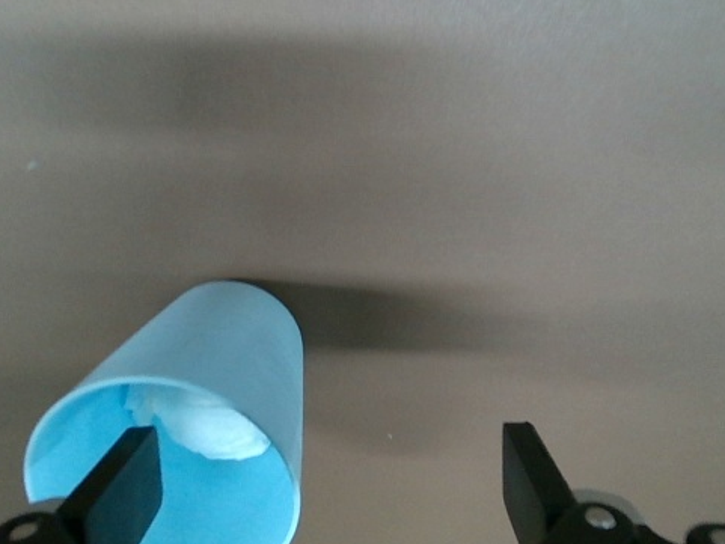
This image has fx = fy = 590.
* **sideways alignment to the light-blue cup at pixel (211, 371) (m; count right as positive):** -0.032
